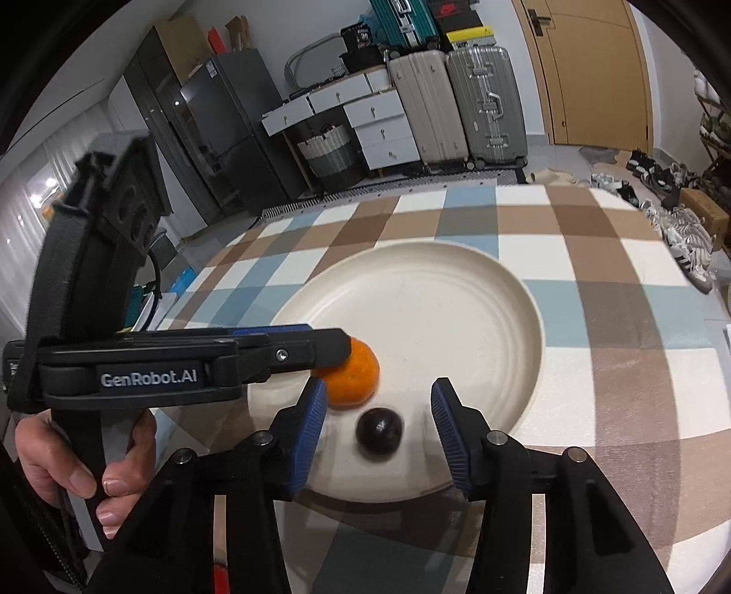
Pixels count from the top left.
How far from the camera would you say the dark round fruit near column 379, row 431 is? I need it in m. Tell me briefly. 0.13 meters, roughly.
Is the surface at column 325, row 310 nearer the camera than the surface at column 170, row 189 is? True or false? True
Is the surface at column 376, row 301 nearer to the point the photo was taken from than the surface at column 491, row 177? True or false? True
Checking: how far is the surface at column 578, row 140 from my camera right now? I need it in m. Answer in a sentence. The camera is 1.31 meters from the surface at column 578, row 140.
